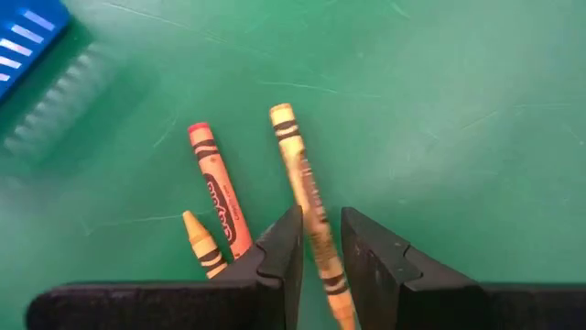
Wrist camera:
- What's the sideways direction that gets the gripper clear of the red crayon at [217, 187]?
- Right.
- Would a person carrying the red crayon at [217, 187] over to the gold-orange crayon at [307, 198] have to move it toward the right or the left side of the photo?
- Right.
